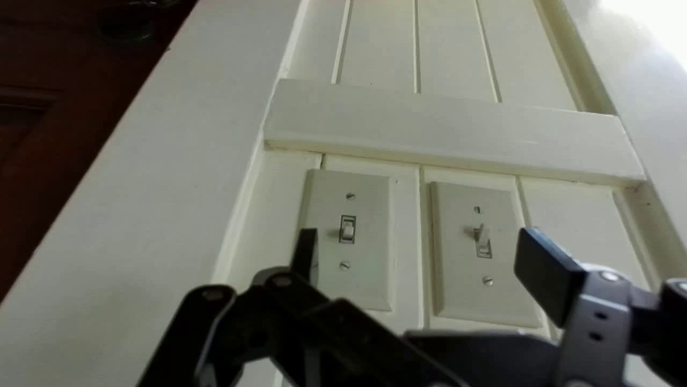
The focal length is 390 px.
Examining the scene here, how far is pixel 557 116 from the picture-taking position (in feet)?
1.182

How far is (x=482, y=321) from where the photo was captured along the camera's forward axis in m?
0.252

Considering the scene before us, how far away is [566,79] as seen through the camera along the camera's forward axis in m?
0.424

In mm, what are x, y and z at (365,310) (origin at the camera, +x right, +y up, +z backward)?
(13, -73, -249)

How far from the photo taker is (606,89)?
0.391 meters

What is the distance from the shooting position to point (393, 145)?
0.323 metres

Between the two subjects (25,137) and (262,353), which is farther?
(25,137)

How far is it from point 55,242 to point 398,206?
0.753ft

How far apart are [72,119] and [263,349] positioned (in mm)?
353

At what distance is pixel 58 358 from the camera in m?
0.204

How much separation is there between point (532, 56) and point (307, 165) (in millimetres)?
300

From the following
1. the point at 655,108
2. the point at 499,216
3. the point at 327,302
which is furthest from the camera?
the point at 655,108

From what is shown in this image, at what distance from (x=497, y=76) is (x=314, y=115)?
214 mm

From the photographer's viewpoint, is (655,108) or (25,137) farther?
(655,108)

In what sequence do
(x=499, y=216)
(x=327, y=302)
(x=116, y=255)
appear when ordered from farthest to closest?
1. (x=499, y=216)
2. (x=116, y=255)
3. (x=327, y=302)

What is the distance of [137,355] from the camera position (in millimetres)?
208

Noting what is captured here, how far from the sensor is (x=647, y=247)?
0.302 meters

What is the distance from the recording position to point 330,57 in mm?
417

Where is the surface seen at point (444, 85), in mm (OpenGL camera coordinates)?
(101, 112, -403)

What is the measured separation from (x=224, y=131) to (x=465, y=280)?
0.213 metres

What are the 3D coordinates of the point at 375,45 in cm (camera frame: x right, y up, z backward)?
(3.4, 16.6, -43.6)

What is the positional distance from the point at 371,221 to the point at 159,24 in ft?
1.167
